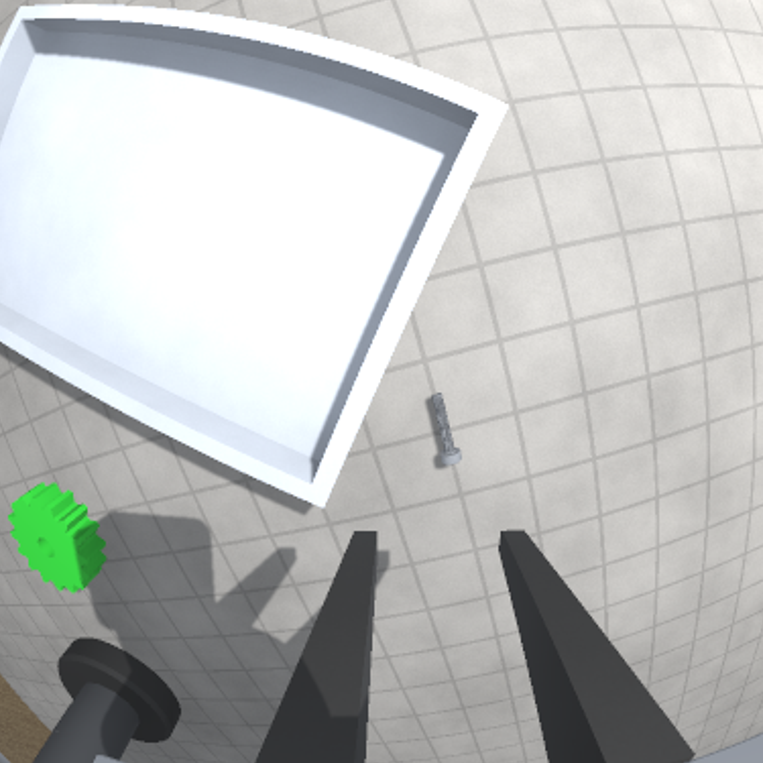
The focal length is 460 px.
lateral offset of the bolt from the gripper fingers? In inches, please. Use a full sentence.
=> Seen from the wrist camera, the bolt is offset from the fingertips by 0.3 inches to the right.
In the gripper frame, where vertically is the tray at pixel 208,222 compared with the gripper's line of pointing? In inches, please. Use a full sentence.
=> The vertical component of the tray's offset from the gripper axis, in the wrist image, is 3.2 inches up.
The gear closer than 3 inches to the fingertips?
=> Nope.
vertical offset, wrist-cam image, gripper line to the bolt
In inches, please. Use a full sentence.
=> In the eye-in-hand camera, the up/down gap between the gripper's aim and the bolt is 0.2 inches up.
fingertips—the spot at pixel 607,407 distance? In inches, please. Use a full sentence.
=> Right now, the spot at pixel 607,407 is 3.8 inches from the gripper tips.
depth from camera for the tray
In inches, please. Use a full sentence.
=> From where the picture was taken, the tray is about 5.8 inches away.
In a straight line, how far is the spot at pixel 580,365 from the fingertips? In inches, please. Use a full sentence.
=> Distance from the claw tips to the spot at pixel 580,365 is estimated at 3.6 inches.
